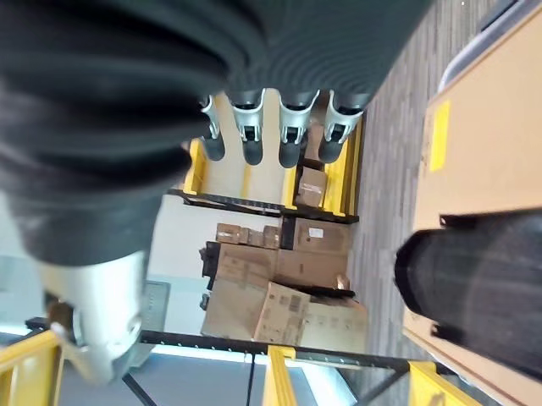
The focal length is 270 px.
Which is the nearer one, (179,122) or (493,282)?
(179,122)

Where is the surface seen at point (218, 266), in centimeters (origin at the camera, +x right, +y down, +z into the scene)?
(-27.7, 33.1, 180.3)

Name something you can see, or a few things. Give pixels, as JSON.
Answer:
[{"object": "cardboard sheet", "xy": [483, 145]}]

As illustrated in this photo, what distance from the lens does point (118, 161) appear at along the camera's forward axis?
0.202 feet

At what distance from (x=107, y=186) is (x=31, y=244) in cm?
2.6

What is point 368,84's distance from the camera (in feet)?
0.309

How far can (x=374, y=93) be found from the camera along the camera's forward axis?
102 millimetres

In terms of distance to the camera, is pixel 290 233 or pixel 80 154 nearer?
pixel 80 154

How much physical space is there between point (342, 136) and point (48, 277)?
17.3 cm

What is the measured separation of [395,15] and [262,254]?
6.068ft

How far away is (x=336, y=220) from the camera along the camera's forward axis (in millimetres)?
1850

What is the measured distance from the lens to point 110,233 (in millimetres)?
70

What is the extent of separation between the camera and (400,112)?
146.7 centimetres

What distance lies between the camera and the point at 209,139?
0.164 metres

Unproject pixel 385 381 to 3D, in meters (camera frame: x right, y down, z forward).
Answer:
(0.440, 0.568, 0.923)

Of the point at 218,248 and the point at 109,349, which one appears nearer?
the point at 109,349

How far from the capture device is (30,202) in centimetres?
6.1

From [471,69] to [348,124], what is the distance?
38.0cm
